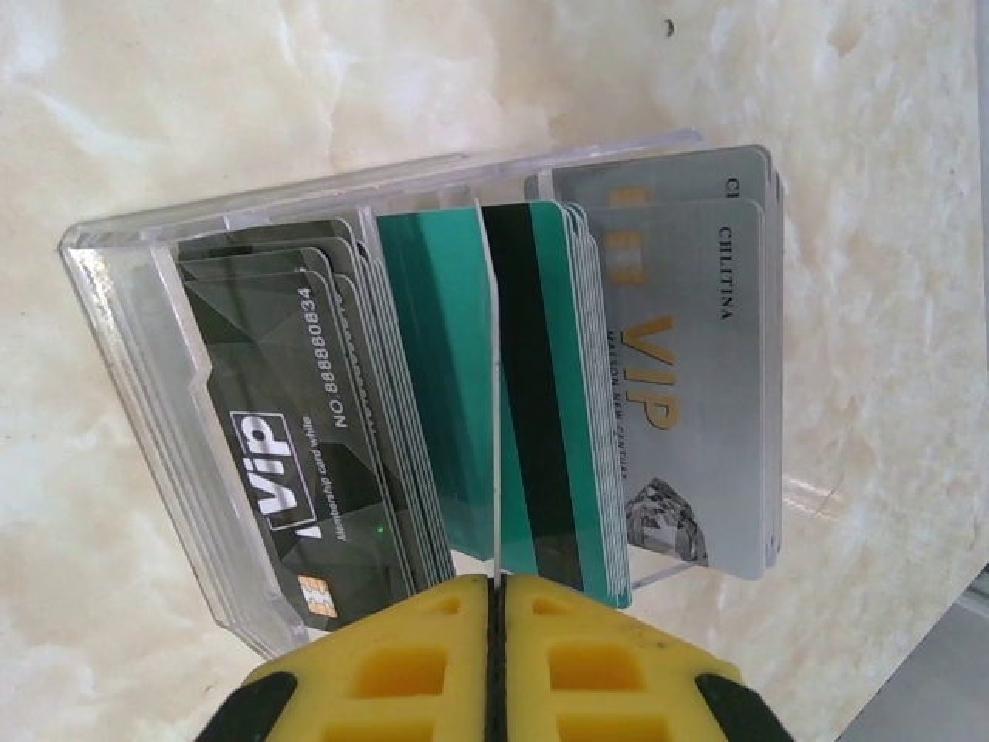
Input: gripper pushed 0.02m where it points... still short of the thin credit card at pixel [495, 387]? (yes/no)
Output: Yes
Input: Seen from my wrist camera, is the thin credit card at pixel [495, 387] above or below my line, and how far, in meters? A rough figure will do.
Output: up by 0.02
